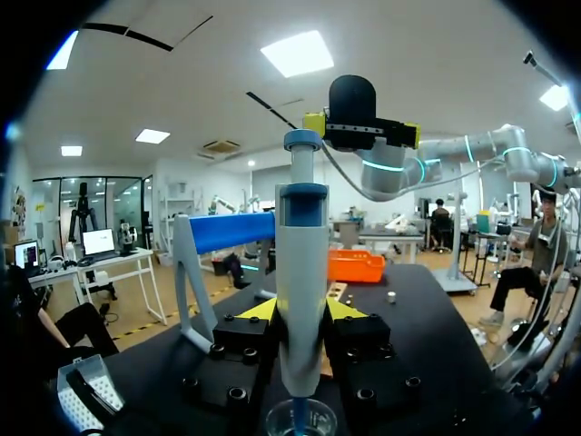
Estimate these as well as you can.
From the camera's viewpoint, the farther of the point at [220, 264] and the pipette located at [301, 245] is the point at [220, 264].
